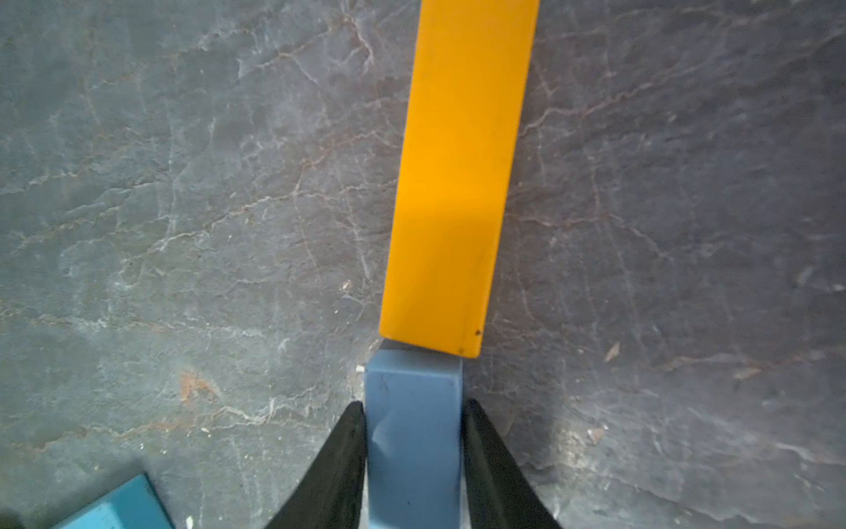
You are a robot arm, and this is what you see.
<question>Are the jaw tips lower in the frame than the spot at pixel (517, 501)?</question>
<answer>No.</answer>
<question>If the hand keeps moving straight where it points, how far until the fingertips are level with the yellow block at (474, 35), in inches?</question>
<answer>Roughly 1.0 in ahead of the tips.</answer>
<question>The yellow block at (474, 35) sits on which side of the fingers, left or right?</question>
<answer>Easy: right.</answer>
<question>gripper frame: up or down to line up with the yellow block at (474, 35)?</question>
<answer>You'd move up.</answer>
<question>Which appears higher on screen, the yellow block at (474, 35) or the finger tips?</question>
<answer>The yellow block at (474, 35) is higher in the picture.</answer>
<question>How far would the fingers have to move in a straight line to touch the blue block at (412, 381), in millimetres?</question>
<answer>20 mm, roughly.</answer>
